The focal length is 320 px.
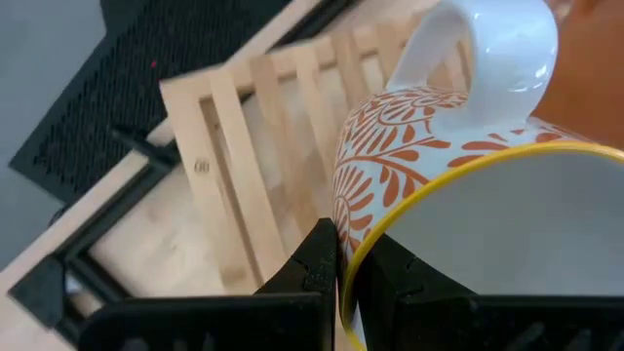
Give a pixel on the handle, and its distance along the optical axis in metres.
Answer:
[487, 49], 0.077 metres

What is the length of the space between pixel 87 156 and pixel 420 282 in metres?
1.119

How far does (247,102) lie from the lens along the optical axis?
21.9 cm

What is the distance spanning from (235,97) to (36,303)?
318mm

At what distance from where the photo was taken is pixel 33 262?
1.084 feet

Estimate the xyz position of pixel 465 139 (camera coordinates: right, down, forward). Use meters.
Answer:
(0.039, -0.010, 0.080)

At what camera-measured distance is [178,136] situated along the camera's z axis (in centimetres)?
20.4

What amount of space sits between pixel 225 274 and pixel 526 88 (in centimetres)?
18.5

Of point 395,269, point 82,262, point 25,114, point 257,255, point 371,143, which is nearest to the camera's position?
point 395,269

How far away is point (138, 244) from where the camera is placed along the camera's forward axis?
34.9 centimetres

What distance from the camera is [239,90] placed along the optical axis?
0.694 ft

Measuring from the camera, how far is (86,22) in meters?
1.022

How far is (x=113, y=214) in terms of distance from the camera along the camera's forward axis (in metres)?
0.335

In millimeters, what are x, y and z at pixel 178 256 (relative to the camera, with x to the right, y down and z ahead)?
(-152, 89, 352)

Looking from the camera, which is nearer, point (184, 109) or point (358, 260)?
point (358, 260)

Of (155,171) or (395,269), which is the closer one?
(395,269)

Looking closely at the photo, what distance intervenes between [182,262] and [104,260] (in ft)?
0.280

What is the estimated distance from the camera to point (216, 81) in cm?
20.8
